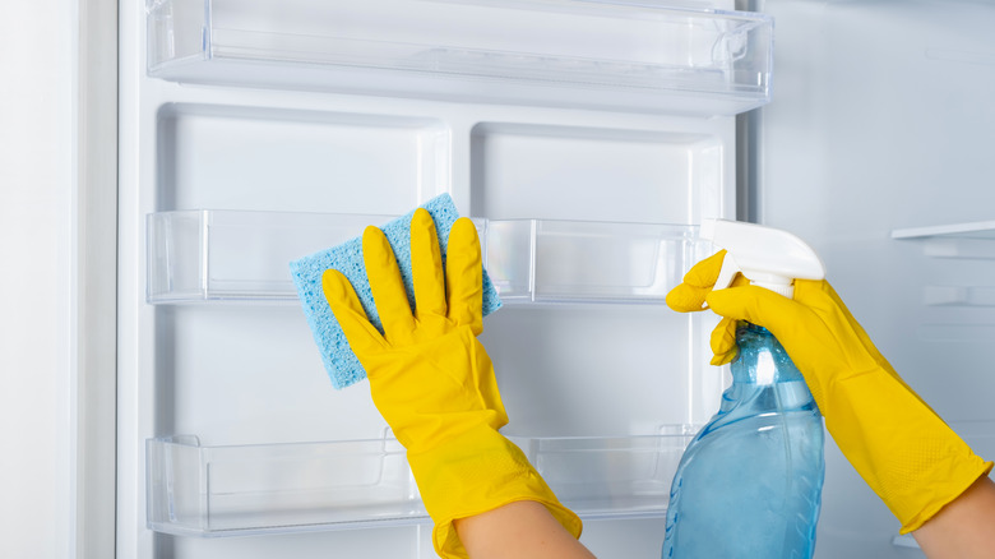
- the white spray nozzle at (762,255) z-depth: 1.014 meters
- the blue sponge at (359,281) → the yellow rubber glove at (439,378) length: 0.104 meters
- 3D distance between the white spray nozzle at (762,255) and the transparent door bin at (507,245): 0.245 meters
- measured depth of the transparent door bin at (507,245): 1.166 meters
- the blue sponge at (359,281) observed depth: 1.089 meters
